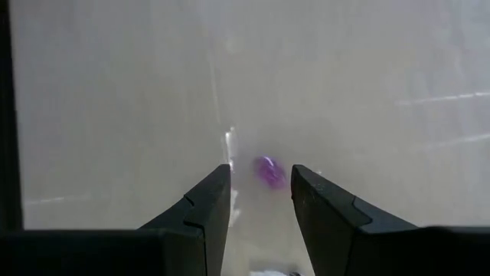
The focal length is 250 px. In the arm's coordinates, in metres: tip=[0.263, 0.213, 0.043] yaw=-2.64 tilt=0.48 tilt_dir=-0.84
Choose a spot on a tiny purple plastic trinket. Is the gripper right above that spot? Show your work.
Tiny purple plastic trinket: at (269, 169)
Going straight down, the gripper lands at: (270, 175)
Error right in the picture ≈ 0.000 m
Error up in the picture ≈ 0.004 m
Picture right, in the arm's axes = (cos(yaw), sin(yaw)) = (cos(-2.64), sin(-2.64)) = (-0.877, -0.481)
Picture up, in the arm's axes = (-sin(yaw), cos(yaw)) = (0.481, -0.877)
Move = error right × picture right + error up × picture up = 0.000 × (-0.877, -0.481) + 0.004 × (0.481, -0.877) = (0.002, -0.004) m
New position = tip + move = (0.263, 0.213) + (0.002, -0.004) = (0.265, 0.209) m
Length of the move = √(0.002² + (-0.004)²) = 0.004 m
Lined up (within 0.02 m)? 0.004 < 0.02, so yes
